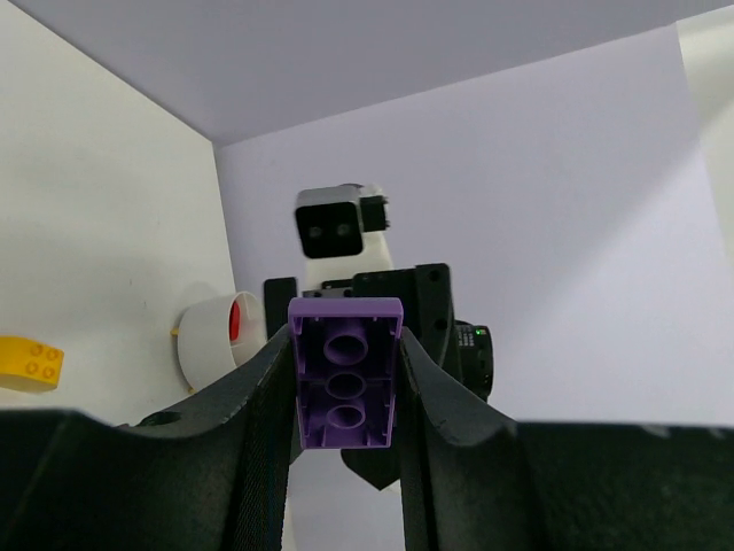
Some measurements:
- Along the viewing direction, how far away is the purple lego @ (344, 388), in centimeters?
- 9.1 centimeters
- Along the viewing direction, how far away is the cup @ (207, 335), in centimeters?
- 60.0 centimeters
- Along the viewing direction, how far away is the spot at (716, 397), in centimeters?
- 74.2 centimeters
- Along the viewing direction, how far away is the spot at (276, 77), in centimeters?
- 71.7 centimeters
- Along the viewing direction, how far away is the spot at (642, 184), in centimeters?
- 77.6 centimeters
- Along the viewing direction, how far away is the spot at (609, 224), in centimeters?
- 78.1 centimeters
